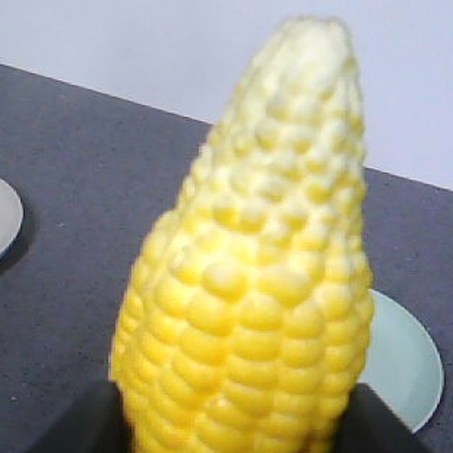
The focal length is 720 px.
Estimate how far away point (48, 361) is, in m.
0.652
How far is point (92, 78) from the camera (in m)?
0.995
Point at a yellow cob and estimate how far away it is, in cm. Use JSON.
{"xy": [241, 336], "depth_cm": 9.9}
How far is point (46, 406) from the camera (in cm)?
61.7
